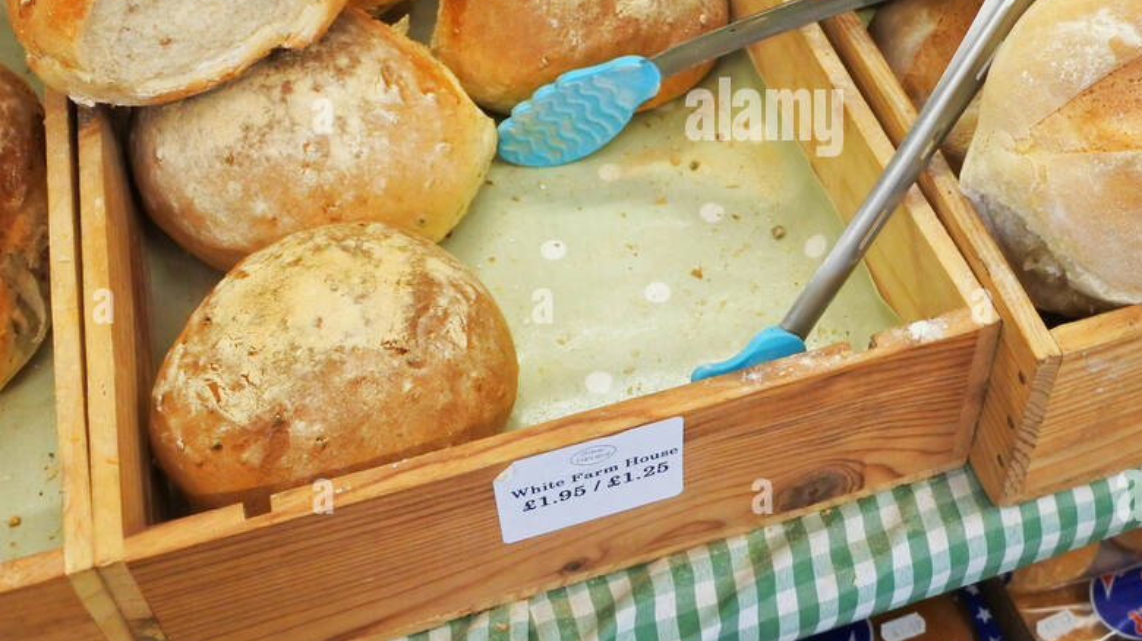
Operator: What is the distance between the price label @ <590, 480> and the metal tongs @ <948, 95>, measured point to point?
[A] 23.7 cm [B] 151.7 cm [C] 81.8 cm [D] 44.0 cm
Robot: [A]
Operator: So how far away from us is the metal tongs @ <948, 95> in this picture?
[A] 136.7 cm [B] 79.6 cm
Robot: [B]
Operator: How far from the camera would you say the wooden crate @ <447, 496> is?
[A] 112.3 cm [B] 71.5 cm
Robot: [B]
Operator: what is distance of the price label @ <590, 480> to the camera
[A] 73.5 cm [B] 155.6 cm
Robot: [A]
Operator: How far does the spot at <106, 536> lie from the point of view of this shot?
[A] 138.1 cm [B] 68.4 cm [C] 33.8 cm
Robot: [B]
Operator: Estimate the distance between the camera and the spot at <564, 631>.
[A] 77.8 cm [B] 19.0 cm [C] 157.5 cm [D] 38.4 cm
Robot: [A]
